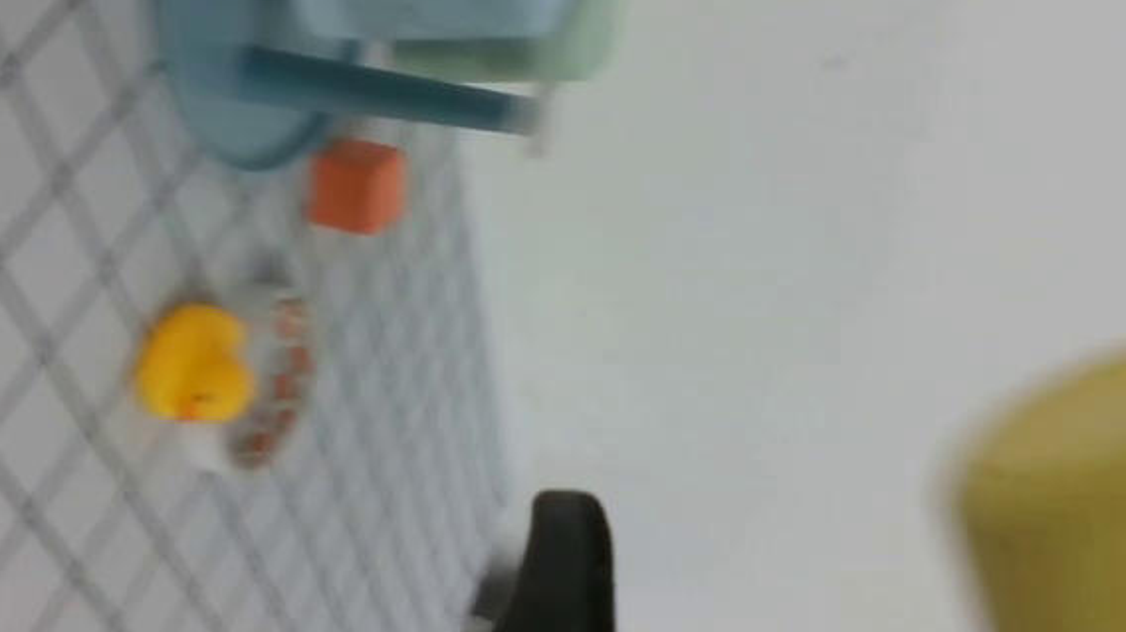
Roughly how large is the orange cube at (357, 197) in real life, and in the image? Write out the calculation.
Physical size ~ 4.3 cm
Edges: (356, 232), (360, 141)
Size in pixels = sqrt((360 - 356)**2 + (232 - 141)**2) = 91 px
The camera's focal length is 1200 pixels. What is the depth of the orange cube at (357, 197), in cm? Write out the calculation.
Depth = focal length * physical size / size in pixels = 1200 * 4.3 / 91 = 56.7 cm
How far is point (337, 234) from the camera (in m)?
0.600
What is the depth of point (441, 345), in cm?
79.0
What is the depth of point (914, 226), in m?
0.692
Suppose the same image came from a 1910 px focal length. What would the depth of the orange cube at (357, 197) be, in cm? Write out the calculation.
Depth = focal length * physical size / size in pixels = 1910 * 4.3 / 91 = 90.3 cm
